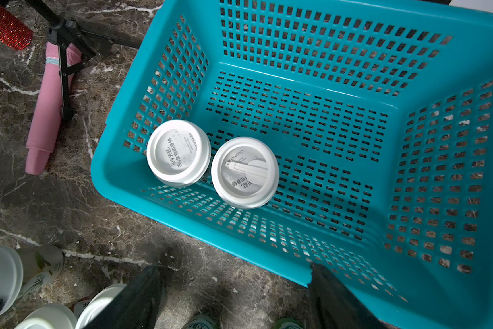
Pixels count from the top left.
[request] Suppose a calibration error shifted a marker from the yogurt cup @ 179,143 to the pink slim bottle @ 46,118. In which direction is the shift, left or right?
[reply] left
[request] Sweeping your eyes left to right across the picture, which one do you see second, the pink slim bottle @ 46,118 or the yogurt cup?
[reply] the yogurt cup
